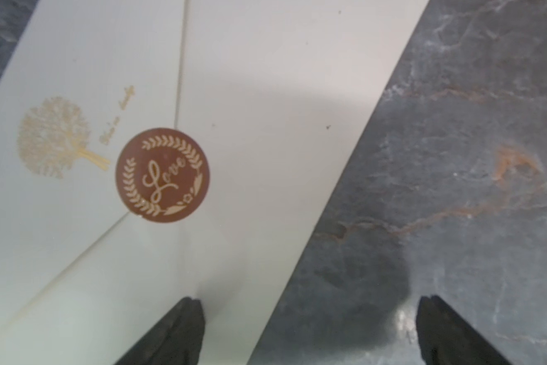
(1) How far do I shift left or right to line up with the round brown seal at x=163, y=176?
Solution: For the round brown seal at x=163, y=176: 4.8 cm left.
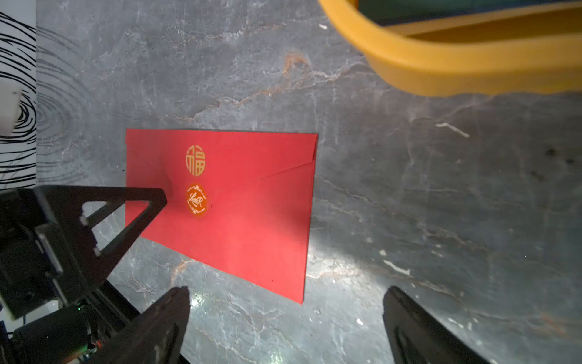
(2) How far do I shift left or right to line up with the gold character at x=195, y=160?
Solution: For the gold character at x=195, y=160: 8.2 cm left.
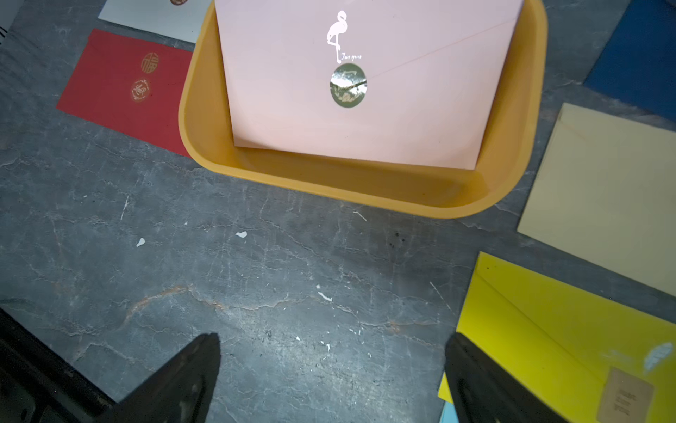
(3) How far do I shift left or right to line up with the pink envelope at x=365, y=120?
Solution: For the pink envelope at x=365, y=120: 2.6 cm right.
